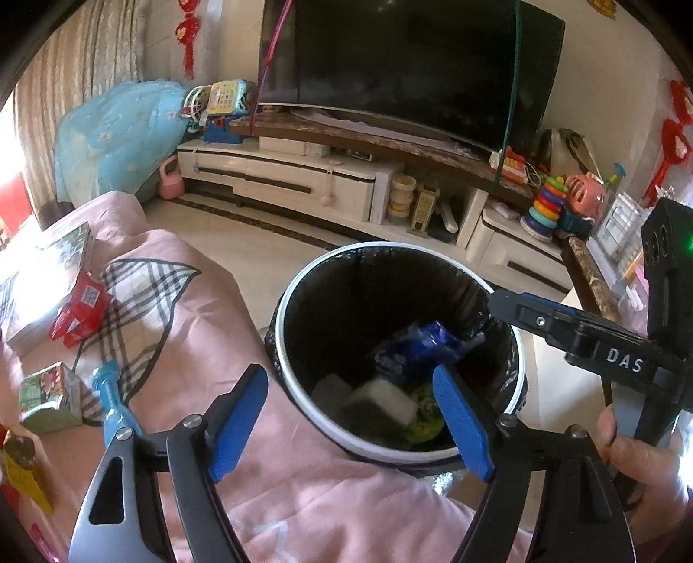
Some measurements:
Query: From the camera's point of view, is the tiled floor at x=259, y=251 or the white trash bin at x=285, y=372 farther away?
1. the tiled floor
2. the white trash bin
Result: 1
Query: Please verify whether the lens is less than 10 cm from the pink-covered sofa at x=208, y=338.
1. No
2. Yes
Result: 1
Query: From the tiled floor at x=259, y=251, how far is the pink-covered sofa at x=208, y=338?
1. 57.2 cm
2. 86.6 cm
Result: 2
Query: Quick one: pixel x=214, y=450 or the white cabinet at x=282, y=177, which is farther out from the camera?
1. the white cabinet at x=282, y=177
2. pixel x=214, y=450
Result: 1
